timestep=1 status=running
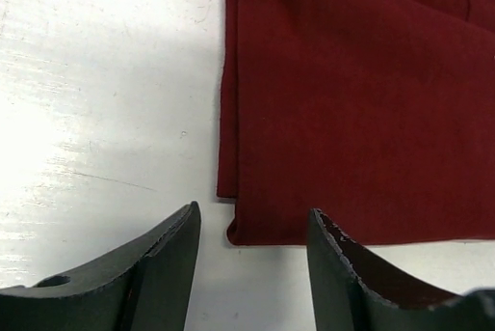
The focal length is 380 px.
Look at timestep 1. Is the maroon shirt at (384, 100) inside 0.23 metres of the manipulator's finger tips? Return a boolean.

True

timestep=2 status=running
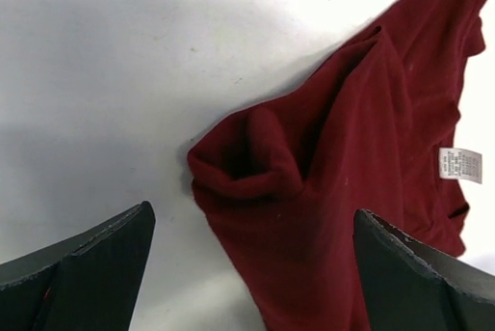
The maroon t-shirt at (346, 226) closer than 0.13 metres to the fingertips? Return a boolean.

True

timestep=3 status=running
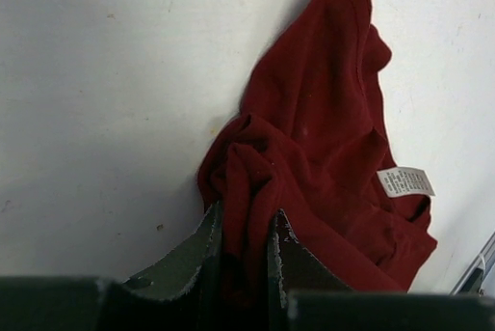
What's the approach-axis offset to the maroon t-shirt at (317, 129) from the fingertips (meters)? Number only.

0.06

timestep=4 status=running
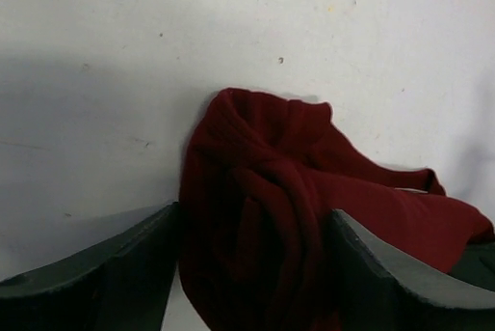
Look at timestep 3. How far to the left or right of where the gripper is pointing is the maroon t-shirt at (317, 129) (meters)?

0.03 to the right

